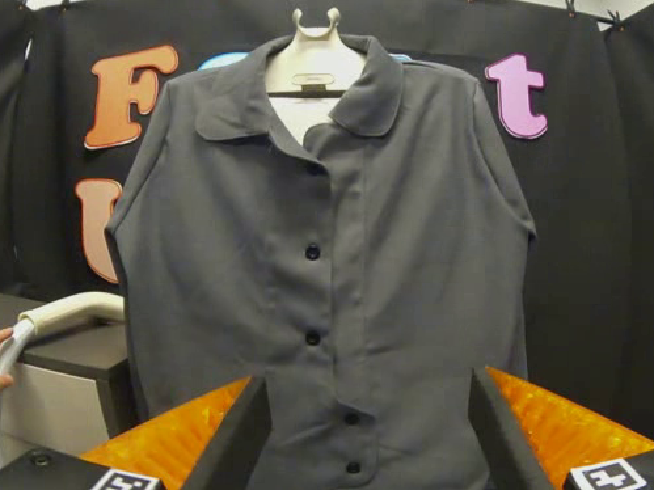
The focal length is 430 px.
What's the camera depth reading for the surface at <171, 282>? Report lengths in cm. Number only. 43.7
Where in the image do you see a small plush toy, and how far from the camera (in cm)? not in view
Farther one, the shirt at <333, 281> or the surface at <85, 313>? surface at <85, 313>
